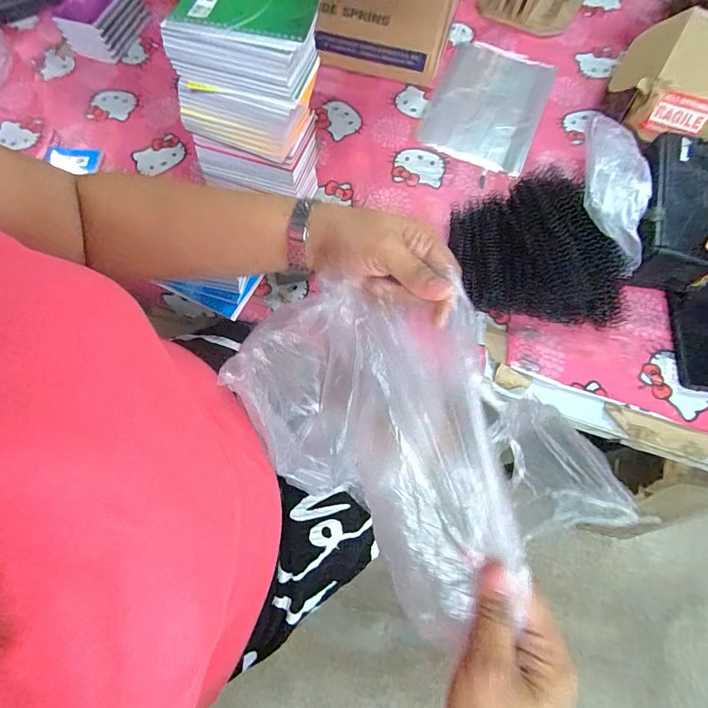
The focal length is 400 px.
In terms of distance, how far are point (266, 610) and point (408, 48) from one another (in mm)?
796

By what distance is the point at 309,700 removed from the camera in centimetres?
93.3

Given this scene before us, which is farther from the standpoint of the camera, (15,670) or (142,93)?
(142,93)

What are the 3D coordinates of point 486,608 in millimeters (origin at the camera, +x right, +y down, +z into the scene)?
(77, 155, 242)

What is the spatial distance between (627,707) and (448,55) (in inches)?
57.38

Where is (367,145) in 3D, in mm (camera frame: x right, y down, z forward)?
(14, -326, 638)

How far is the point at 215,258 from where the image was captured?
32.4 centimetres

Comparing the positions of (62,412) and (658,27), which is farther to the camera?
(658,27)

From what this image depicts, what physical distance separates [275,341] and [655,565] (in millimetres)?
1261

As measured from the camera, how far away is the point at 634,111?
61.8cm

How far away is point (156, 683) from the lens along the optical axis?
0.155 meters

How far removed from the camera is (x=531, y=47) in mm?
734

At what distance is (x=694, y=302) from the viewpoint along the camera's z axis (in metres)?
0.556

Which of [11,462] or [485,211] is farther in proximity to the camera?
[485,211]

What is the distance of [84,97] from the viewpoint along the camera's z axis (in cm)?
64.6

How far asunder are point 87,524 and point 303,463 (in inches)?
7.65

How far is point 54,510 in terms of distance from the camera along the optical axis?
153mm

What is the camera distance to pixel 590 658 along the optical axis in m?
1.010

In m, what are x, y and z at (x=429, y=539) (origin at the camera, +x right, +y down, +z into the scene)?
(0.047, 0.124, 0.264)

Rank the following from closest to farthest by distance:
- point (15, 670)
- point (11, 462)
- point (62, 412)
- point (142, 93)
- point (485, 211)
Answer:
point (15, 670) → point (11, 462) → point (62, 412) → point (485, 211) → point (142, 93)

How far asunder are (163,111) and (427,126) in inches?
16.79

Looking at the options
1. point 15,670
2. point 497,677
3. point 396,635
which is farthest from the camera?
point 396,635

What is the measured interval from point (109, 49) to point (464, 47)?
614 mm
